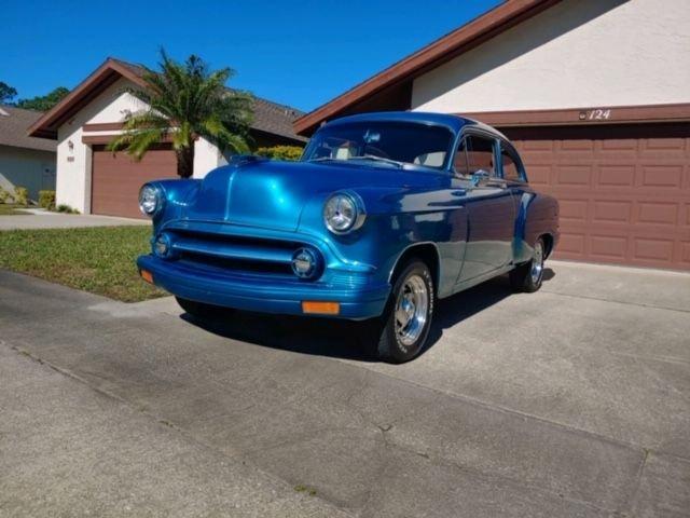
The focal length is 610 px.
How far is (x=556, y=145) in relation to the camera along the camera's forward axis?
10586 millimetres

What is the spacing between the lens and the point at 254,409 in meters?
3.27

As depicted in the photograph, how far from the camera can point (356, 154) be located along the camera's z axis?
5242 millimetres

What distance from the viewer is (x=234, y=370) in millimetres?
3871

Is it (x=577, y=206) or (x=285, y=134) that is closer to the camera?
(x=577, y=206)

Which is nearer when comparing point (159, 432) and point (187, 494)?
point (187, 494)

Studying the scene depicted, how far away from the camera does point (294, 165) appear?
13.8ft

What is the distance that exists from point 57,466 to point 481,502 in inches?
69.7

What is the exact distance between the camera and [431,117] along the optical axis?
205 inches

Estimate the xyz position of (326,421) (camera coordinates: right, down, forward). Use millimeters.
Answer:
(-99, 849, 3166)

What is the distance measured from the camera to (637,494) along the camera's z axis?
2588mm

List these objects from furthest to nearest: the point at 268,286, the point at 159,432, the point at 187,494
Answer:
1. the point at 268,286
2. the point at 159,432
3. the point at 187,494

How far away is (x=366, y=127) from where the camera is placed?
5.39 m

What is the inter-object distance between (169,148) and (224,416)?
48.9 feet

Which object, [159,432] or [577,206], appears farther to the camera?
[577,206]

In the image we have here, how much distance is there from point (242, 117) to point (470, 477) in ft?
47.8

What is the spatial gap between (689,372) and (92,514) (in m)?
4.00

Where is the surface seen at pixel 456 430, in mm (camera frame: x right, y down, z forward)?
(582, 892, 3158)

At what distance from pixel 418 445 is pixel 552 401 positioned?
112 cm

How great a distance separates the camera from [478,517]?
234cm

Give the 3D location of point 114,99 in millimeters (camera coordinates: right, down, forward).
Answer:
(-7090, -4898, 18641)

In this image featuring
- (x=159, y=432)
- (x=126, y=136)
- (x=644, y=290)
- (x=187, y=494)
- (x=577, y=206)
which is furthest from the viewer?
(x=126, y=136)

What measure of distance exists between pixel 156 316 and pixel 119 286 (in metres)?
1.41
